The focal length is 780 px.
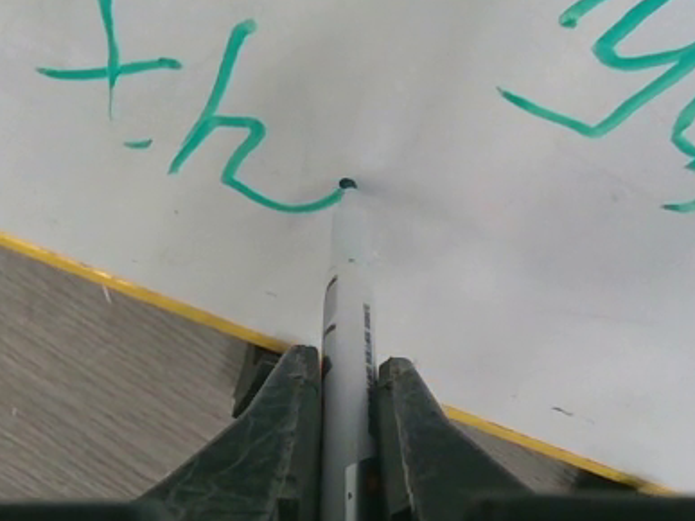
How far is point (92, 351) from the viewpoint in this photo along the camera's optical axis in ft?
0.86

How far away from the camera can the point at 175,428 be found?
272 mm

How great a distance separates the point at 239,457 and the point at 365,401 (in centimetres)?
3.2

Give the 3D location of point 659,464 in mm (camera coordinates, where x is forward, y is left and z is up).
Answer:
(252, -103, -68)

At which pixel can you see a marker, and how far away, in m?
(347,288), 0.150 m

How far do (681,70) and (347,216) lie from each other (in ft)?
0.23

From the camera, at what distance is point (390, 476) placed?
90 mm

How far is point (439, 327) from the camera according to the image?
21.6cm

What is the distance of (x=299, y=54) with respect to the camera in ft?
0.48

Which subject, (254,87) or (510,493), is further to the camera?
(254,87)

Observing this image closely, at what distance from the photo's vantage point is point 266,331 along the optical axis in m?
0.24

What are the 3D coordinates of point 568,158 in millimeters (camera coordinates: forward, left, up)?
(155, -44, 20)

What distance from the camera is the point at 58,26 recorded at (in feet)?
0.49

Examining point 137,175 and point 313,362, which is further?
point 137,175

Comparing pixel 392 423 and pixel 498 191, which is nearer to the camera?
pixel 392 423

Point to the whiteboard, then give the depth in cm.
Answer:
(480, 288), 19.6 cm

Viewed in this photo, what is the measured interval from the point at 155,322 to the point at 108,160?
0.311 ft

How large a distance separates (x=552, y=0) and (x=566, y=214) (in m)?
0.05

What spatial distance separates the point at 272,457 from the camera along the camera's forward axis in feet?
0.30
